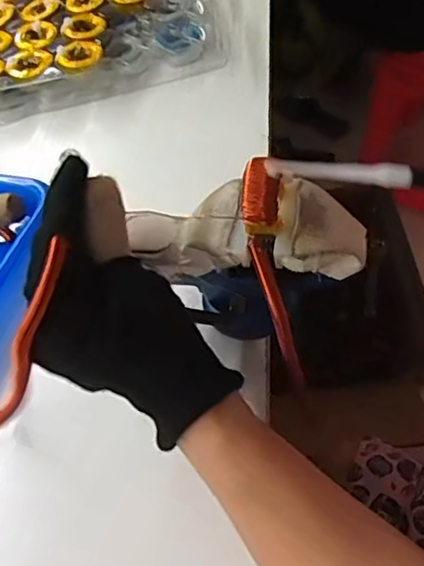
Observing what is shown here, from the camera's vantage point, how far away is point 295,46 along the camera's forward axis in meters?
1.486

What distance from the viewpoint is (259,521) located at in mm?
260

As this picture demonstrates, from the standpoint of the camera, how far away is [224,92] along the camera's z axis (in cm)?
52.7

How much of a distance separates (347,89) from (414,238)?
52.3cm

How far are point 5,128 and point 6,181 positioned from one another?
4.34 inches

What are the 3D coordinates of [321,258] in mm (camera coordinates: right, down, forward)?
(59, -13, 295)

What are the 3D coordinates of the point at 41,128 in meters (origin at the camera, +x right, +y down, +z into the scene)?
(-0.156, -0.147, 0.553)

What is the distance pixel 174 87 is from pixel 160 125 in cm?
3.8

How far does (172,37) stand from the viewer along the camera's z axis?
53.0 centimetres

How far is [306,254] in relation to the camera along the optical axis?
0.957 ft

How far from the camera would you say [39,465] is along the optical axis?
1.295 ft

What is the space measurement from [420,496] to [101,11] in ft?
1.826

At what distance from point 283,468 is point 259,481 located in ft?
0.052

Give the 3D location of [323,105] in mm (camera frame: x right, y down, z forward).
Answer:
(310, -491, 1499)

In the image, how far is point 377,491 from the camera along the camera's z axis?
0.553 metres

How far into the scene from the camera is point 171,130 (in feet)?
1.794

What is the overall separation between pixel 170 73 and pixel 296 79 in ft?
3.487

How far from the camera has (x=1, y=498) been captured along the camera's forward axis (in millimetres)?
370
